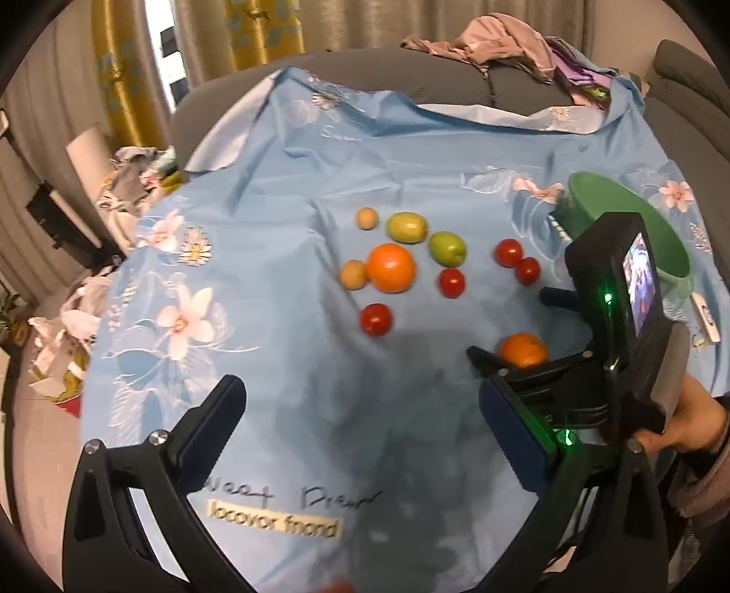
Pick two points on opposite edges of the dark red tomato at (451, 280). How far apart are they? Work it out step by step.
Physical size ≈ 2.7 cm
Edge pixels: (451, 268), (451, 298)
Size in the image = 298 - 268 = 30 px
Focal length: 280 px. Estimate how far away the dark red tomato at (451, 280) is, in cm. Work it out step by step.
Depth = focal length * physical size / size in the image = 280 * 2.7 / 30 = 25.2 cm
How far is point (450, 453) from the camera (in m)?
0.154
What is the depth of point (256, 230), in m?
0.294
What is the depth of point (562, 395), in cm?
12.6
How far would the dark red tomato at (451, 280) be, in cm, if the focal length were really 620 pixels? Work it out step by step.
Depth = focal length * physical size / size in the image = 620 * 2.7 / 30 = 55.8 cm
